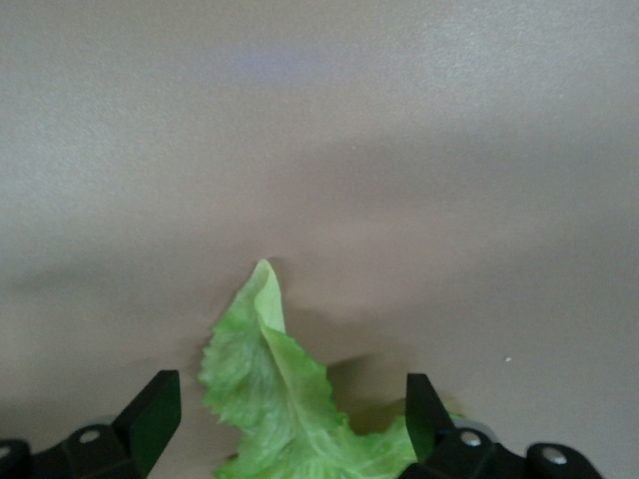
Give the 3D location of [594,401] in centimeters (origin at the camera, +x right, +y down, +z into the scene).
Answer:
(13.7, 8.1, 19.2)

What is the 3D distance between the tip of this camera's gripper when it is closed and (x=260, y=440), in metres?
0.03

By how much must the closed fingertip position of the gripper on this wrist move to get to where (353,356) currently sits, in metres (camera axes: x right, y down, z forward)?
(0.025, -0.007, 0.012)

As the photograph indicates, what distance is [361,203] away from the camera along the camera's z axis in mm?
161

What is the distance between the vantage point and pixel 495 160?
6.33 inches

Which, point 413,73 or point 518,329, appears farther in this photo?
point 518,329

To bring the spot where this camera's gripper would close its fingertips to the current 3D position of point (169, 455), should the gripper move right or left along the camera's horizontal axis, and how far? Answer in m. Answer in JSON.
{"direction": "left", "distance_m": 0.062}

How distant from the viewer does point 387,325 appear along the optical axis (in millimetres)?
174

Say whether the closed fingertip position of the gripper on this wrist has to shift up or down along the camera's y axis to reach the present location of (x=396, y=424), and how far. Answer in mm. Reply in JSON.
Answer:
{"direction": "down", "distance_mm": 21}

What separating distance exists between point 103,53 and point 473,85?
0.466ft

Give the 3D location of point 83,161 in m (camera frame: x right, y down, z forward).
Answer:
(-0.093, -0.031, 0.150)

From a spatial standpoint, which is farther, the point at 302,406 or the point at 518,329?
the point at 518,329

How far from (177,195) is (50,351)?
90 millimetres

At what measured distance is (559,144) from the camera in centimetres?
16.1

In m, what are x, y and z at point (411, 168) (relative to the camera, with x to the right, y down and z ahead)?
(0.037, -0.030, 0.159)

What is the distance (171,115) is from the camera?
0.486 feet

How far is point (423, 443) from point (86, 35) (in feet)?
0.60

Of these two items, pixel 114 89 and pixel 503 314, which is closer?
pixel 114 89

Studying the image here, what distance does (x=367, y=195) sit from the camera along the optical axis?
16.0cm

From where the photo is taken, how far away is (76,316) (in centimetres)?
16.4

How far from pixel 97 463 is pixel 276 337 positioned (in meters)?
0.07

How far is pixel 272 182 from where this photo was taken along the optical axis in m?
0.16

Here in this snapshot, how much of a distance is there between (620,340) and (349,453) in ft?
0.46

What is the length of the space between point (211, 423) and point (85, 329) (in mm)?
70

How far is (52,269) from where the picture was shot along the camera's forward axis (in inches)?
6.23
